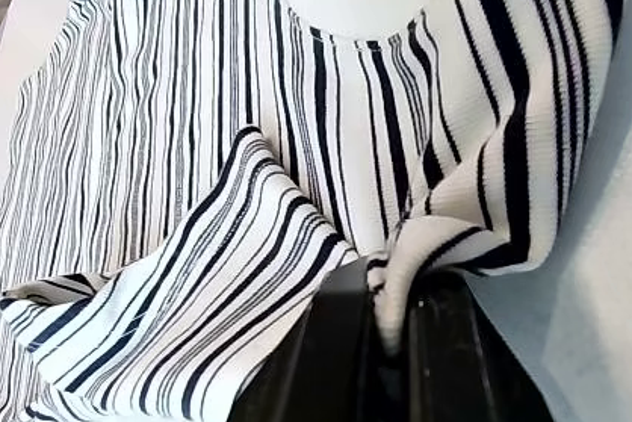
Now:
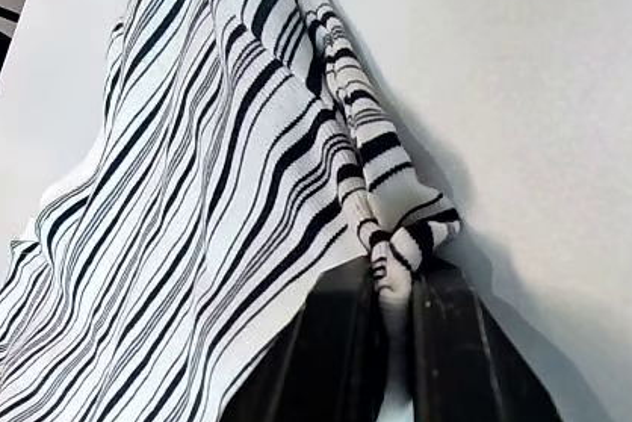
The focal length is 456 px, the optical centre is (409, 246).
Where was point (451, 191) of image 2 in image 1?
moved
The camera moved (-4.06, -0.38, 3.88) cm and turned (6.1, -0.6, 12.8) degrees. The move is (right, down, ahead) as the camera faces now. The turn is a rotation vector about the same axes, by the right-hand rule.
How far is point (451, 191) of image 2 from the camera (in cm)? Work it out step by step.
Same point in image 1: it moved, so can't triangulate
Depth by eye ≈ 9.7 cm
